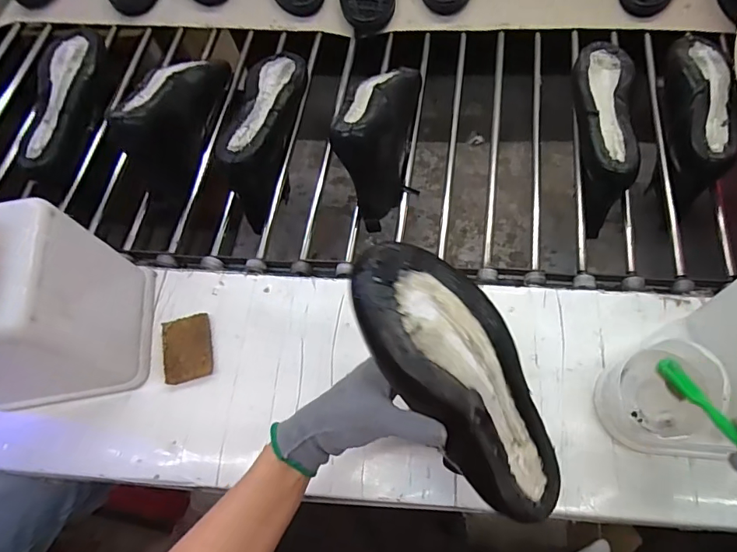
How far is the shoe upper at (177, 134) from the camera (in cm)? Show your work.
Edges: (215, 59), (161, 207)
Actual size ≈ 21.2 cm
Size in the image = √((215 − 161)² + (207 − 59)²) = 158 px
Focal length ≈ 470 px
Depth = focal length × actual size ÷ size in the image = 470 × 21.2 ÷ 158 = 63.1 cm
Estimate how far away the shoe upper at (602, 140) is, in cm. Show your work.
Edges: (586, 45), (598, 236)
Actual size ≈ 25.3 cm
Size in the image = √((598 − 586)² + (236 − 45)²) = 191 px
Depth = focal length × actual size ÷ size in the image = 470 × 25.3 ÷ 191 = 62.3 cm
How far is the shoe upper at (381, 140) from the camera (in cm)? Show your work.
Edges: (400, 67), (374, 233)
Actual size ≈ 21.9 cm
Size in the image = √((400 − 374)² + (233 − 67)²) = 168 px
Depth = focal length × actual size ÷ size in the image = 470 × 21.9 ÷ 168 = 61.3 cm
